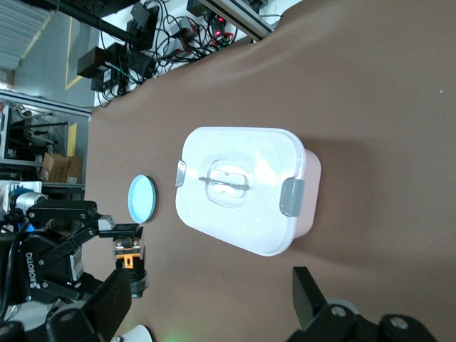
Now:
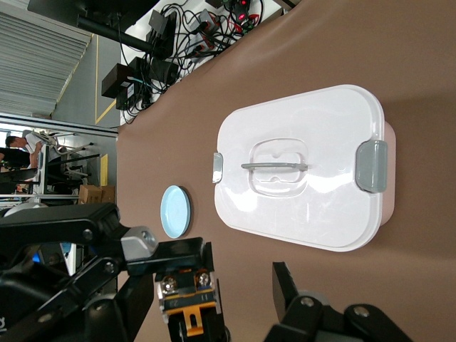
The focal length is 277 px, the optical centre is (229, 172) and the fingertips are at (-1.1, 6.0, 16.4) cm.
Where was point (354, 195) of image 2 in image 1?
[277, 216]
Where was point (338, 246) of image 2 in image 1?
[263, 252]
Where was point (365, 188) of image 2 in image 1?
[285, 212]
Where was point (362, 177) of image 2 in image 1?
[283, 204]
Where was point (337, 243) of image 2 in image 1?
[262, 249]
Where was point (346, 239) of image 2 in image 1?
[268, 247]
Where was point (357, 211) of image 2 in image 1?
[277, 229]
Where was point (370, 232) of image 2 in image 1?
[284, 244]
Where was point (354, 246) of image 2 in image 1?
[273, 253]
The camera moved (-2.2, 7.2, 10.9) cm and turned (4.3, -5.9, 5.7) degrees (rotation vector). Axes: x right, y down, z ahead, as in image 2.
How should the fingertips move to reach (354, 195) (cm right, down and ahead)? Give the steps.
In image 1: (277, 216)
Lens distortion: small
Without the rotation = (277, 216) rotated by (-4.3, 5.9, -5.7) degrees = (313, 232)
Parallax in x = 313 - 354 = -41 px
Pixels from centre = 313 - 229 = 84 px
Depth = (focal length * move right - pixels from centre * move ahead) / parallax = (277 * (-2.2) - 84 * 10.9) / (-41) = (-609.4 - 915.6) / (-41) = -1525 / (-41) = 37.2 cm
Right of the camera ≈ 16.9 cm
Down from the camera ≈ 3.2 cm
Offset = (right, down, depth) - fingertips = (16.9, 3.2, 37.2) - (-1.1, 6.0, 16.4) = (18.0, -2.8, 20.8) cm
Between the fingers? no
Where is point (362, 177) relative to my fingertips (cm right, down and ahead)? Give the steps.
In image 1: (283, 204)
Lens distortion: small
Without the rotation = (283, 204) rotated by (-4.3, 5.9, -5.7) degrees = (318, 219)
Parallax in x = 318 - 362 = -44 px
Pixels from centre = 318 - 229 = 89 px
Depth = (focal length * move right - pixels from centre * move ahead) / parallax = (277 * (-2.2) - 89 * 10.9) / (-44) = (-609.4 - 970.1) / (-44) = -1579.5 / (-44) = 35.9 cm
Right of the camera = (x - centre x) * depth / focal length = (362 - 229) * 35.9 / 277 = 17.2 cm
Down from the camera = (y - centre y) * depth / focal length = (177 - 172) * 35.9 / 277 = 0.6 cm
Offset = (right, down, depth) - fingertips = (17.2, 0.6, 35.9) - (-1.1, 6.0, 16.4) = (18.3, -5.4, 19.5) cm
Between the fingers? no
